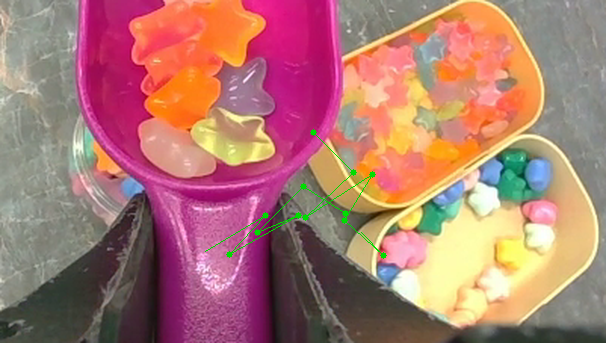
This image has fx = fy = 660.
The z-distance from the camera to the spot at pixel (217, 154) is 0.141 m.
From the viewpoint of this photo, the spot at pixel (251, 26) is 0.156 m away.
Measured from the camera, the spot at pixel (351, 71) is 0.433 m away.
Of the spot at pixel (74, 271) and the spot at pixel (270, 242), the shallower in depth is the spot at pixel (74, 271).
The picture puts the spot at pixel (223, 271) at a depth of 0.124 m.
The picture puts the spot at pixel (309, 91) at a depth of 0.148 m.
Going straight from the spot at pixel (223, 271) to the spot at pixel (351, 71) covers 0.324 m.
